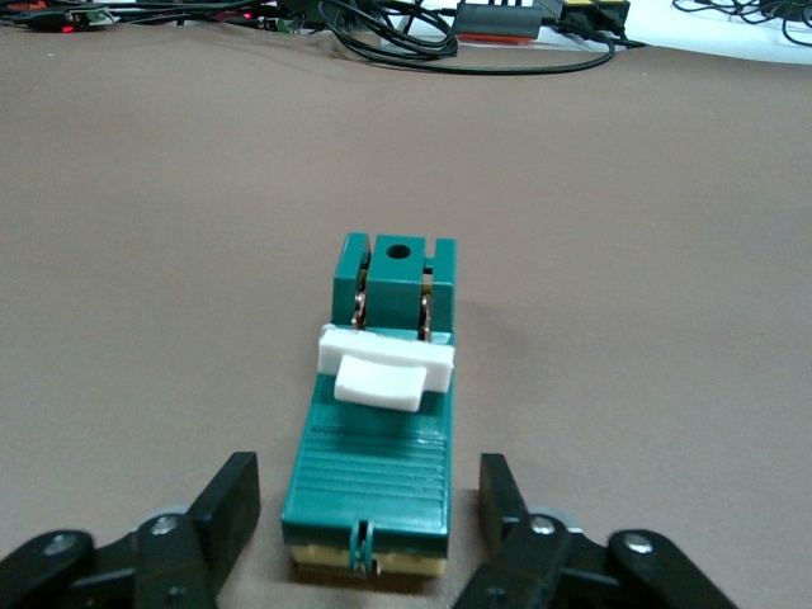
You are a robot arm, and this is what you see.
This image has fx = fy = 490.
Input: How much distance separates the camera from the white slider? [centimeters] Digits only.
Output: 13.4
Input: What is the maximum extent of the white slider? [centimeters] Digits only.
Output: 3.7
